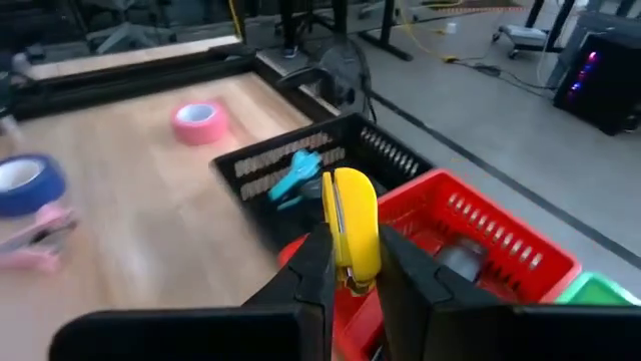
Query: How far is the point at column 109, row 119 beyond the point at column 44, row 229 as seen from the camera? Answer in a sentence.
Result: The point at column 109, row 119 sits 0.15 metres further back.
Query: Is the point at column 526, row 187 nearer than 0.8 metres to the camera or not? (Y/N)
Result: N.
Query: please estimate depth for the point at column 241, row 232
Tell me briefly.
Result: Approximately 0.28 metres.
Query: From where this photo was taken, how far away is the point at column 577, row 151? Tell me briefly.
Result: Approximately 1.83 metres.
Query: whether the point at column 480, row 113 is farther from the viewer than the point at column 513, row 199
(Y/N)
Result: Y.
